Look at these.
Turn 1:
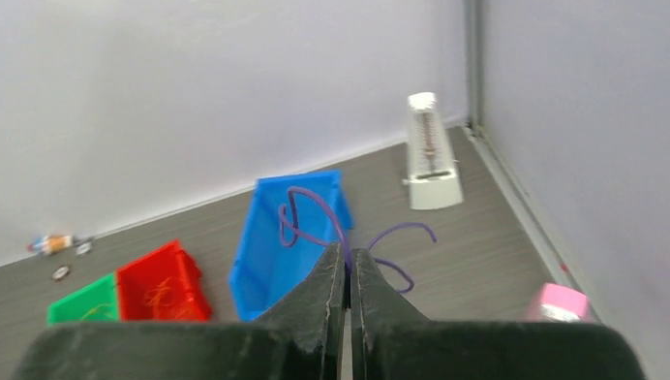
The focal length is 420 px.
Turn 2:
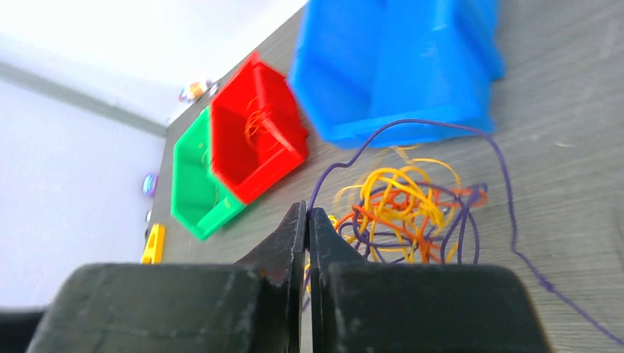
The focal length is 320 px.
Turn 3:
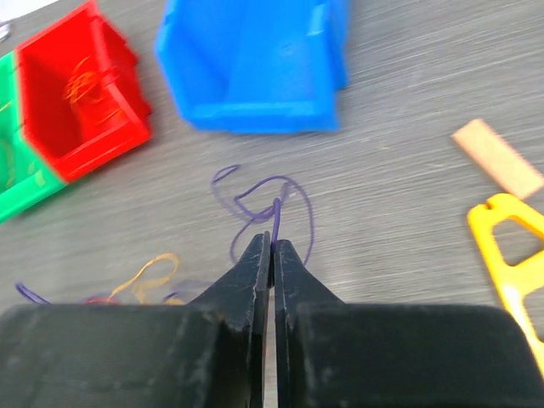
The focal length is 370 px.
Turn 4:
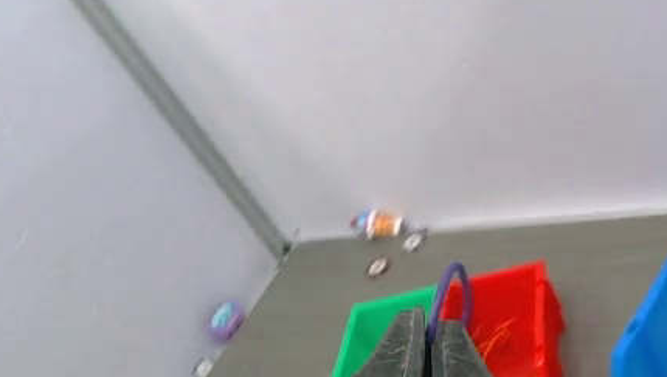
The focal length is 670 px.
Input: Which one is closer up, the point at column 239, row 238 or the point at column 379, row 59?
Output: The point at column 379, row 59.
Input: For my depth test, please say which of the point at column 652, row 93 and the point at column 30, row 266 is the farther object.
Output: The point at column 30, row 266.
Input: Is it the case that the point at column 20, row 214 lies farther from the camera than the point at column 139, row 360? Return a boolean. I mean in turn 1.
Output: True
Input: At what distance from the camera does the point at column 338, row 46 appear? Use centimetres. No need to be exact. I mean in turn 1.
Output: Approximately 74 cm.
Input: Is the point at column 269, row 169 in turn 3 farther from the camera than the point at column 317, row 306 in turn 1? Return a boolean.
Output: True
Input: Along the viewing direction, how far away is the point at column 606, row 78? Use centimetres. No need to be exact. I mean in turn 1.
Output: Approximately 43 cm.
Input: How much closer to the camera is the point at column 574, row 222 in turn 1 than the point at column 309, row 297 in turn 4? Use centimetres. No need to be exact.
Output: 44 cm.
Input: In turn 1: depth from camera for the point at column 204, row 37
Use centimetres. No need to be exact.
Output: Approximately 69 cm.
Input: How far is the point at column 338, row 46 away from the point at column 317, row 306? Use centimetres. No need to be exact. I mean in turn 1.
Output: Approximately 70 cm.
